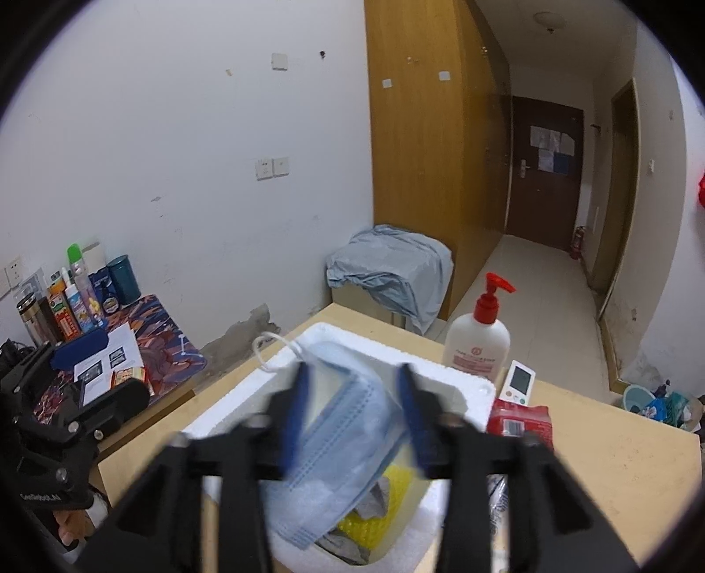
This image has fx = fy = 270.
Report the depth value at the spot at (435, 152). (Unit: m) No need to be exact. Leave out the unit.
1.3
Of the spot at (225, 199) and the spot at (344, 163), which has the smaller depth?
spot at (225, 199)
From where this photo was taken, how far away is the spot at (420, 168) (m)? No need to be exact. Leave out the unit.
1.4
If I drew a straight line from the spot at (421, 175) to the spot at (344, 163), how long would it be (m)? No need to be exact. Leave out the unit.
0.4
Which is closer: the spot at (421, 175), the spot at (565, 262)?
spot at (421, 175)
